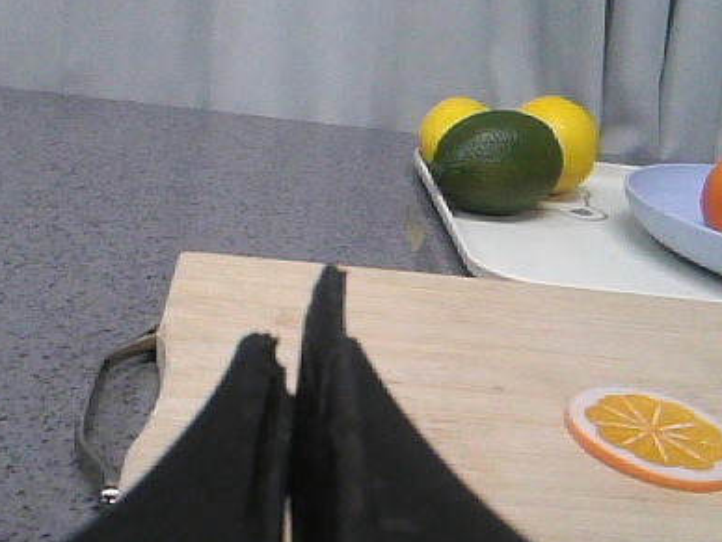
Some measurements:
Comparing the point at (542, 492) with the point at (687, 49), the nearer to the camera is the point at (542, 492).
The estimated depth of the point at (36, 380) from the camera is 13 inches.
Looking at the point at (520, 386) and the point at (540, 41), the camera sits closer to the point at (520, 386).
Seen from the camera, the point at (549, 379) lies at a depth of 14 inches.
